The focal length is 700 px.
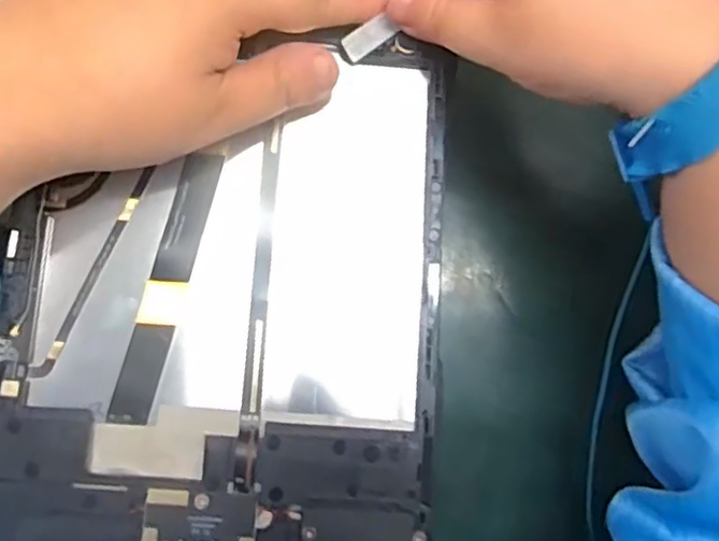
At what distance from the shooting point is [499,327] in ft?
1.083

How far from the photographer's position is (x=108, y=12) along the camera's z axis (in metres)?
0.192

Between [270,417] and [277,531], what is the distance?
0.035 m

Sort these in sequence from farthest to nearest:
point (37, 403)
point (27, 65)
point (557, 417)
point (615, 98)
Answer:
point (557, 417), point (37, 403), point (615, 98), point (27, 65)

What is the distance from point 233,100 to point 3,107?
6.6cm

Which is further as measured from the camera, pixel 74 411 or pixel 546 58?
pixel 74 411

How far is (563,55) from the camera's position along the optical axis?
20.6 centimetres

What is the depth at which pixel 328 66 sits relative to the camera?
22.7cm

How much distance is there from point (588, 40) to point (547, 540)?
8.63 inches

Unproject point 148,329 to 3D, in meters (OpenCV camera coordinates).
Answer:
(-0.072, 0.019, 0.236)

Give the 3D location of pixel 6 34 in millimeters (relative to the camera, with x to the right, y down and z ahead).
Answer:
(-101, -67, 187)

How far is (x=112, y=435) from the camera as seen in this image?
23.0 centimetres

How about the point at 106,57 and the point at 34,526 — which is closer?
the point at 106,57

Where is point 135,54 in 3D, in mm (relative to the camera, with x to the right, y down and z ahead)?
(-65, -63, 193)

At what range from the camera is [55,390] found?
9.07 inches

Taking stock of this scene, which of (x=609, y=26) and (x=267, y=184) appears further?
(x=267, y=184)

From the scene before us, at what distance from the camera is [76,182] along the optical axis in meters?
0.236

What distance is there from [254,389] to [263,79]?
4.06 inches

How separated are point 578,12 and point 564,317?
16.1cm

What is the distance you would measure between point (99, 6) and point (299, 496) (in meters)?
0.164

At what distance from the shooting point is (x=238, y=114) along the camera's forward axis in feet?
0.709

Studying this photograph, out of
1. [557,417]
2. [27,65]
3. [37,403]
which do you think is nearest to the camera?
[27,65]

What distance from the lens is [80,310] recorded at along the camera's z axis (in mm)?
233
